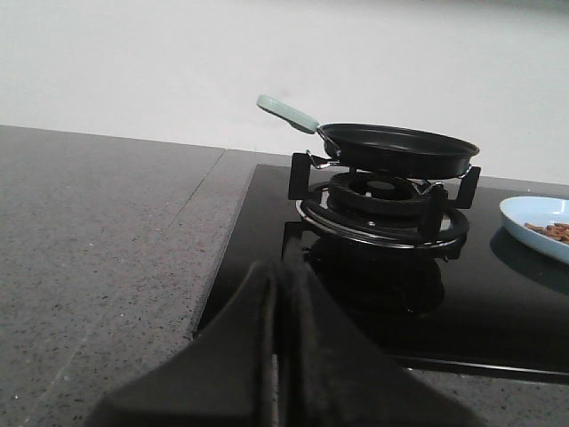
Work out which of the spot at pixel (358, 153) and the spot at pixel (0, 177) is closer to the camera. the spot at pixel (358, 153)
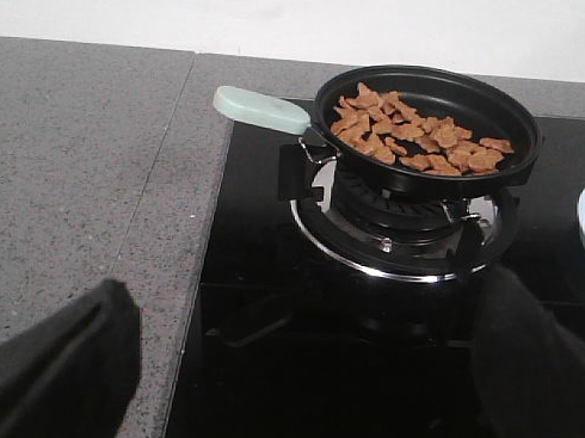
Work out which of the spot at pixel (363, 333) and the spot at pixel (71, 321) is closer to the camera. the spot at pixel (71, 321)
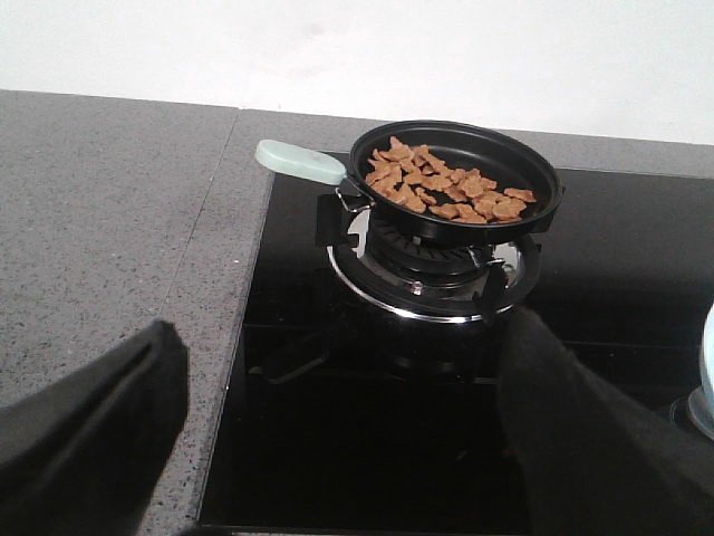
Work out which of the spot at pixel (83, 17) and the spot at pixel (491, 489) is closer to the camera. the spot at pixel (491, 489)
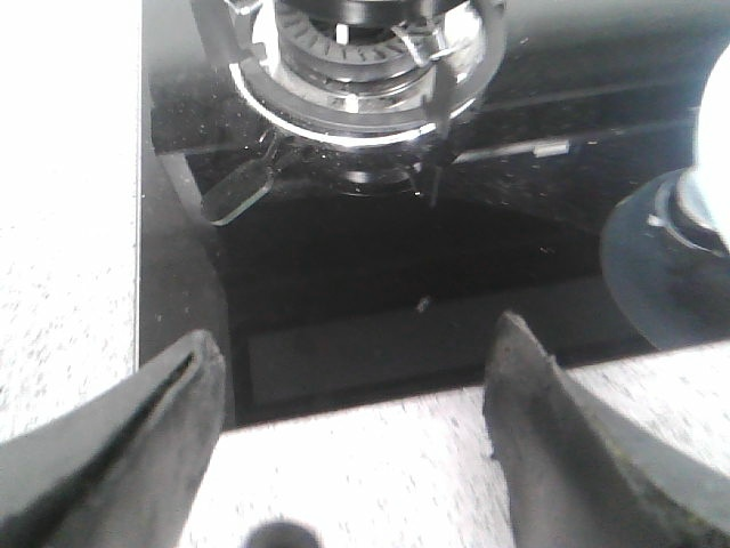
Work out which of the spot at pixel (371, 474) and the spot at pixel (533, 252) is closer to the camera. the spot at pixel (371, 474)
